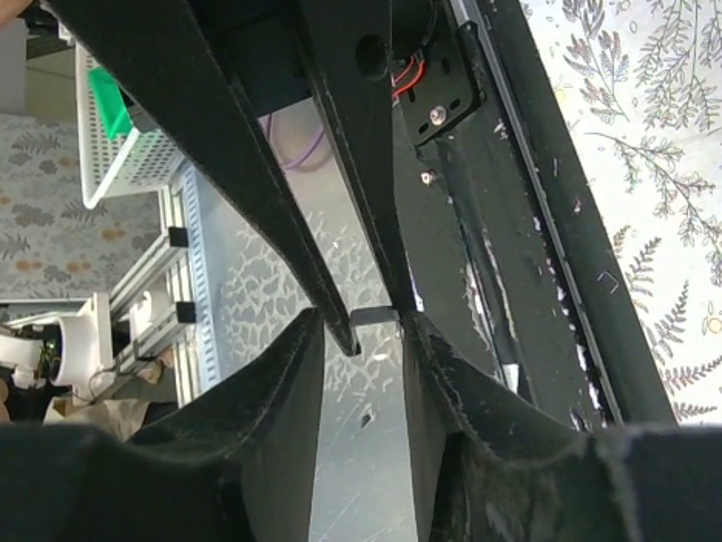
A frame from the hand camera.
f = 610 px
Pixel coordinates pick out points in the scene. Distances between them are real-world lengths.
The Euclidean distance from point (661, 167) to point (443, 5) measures 22.6cm.
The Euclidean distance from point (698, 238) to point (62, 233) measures 213.2cm.
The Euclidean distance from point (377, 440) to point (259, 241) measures 27.1cm.
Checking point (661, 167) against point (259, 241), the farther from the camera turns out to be point (259, 241).
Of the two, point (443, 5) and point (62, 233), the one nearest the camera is point (443, 5).
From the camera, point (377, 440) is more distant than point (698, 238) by 18.6cm.
